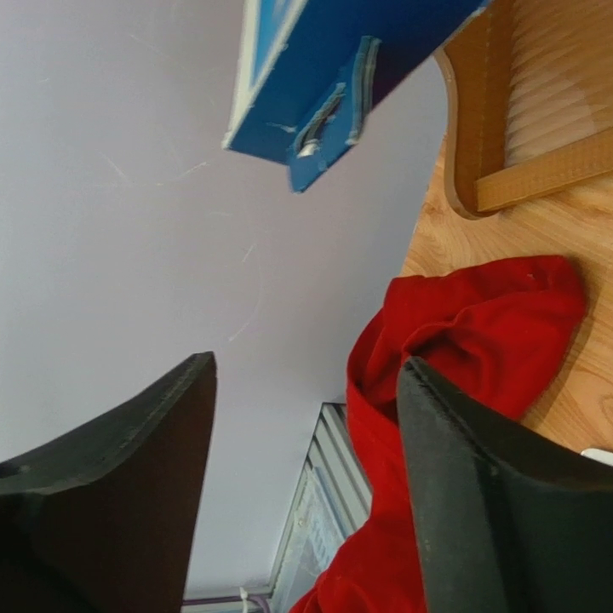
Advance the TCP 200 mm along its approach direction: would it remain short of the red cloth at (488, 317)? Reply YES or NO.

NO

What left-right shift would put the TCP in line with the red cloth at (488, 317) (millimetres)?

Right by 101 mm

